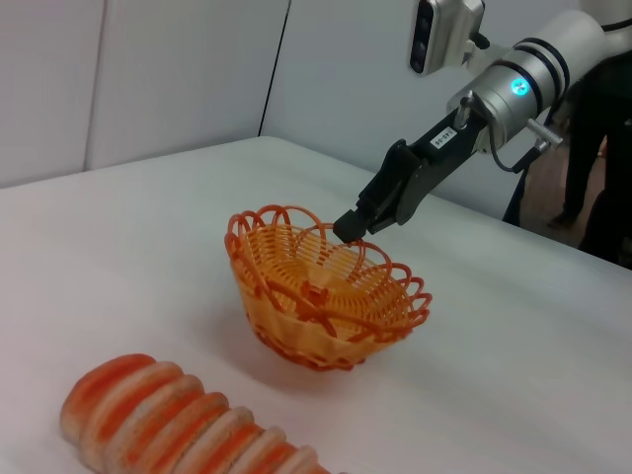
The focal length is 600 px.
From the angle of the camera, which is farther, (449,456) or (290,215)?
(290,215)

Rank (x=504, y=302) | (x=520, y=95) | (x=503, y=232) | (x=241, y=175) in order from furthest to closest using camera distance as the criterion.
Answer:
(x=503, y=232)
(x=241, y=175)
(x=504, y=302)
(x=520, y=95)

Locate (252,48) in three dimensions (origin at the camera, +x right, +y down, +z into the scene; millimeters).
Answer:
(-76, -255, 804)

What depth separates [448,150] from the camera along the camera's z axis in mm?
377

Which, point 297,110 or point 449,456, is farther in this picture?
point 297,110

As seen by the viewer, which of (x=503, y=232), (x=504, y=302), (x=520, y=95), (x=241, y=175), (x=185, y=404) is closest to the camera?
(x=185, y=404)

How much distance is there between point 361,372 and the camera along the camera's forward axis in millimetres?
393

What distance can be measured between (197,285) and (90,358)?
117mm

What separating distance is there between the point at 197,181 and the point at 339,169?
0.27 meters

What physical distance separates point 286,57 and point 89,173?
1.331 feet

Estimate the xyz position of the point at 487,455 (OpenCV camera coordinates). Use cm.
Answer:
(10.2, 12.4, 34.9)

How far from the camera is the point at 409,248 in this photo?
2.073 ft

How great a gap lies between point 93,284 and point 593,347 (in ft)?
1.36

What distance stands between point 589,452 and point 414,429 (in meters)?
0.12

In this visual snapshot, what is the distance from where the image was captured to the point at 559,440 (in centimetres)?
38.3

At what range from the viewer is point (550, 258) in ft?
2.41

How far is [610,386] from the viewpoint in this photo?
47.1 centimetres

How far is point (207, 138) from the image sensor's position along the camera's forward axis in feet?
2.57

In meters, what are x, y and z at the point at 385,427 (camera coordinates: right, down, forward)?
(0.044, 0.108, 0.348)

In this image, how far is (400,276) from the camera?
0.55 metres

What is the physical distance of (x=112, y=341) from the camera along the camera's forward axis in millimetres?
351

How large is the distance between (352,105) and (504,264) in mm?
336
